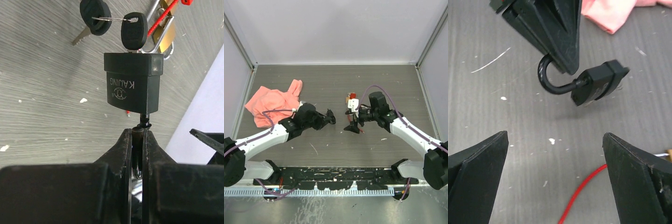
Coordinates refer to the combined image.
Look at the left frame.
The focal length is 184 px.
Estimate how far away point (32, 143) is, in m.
0.222
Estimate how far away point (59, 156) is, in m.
0.270
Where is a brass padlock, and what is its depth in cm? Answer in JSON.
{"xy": [168, 37], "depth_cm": 31.9}
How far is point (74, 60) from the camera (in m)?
0.214
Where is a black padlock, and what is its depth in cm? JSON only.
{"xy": [132, 86], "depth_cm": 14.4}
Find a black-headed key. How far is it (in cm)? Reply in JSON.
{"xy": [134, 30], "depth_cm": 14.3}
